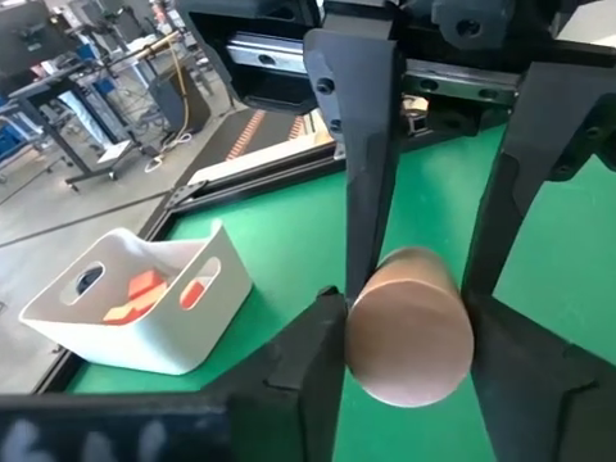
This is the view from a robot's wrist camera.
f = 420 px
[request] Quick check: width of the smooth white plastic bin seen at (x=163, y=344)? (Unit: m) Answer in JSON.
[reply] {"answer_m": 0.192}
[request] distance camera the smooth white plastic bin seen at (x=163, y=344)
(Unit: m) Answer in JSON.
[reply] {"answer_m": 0.350}
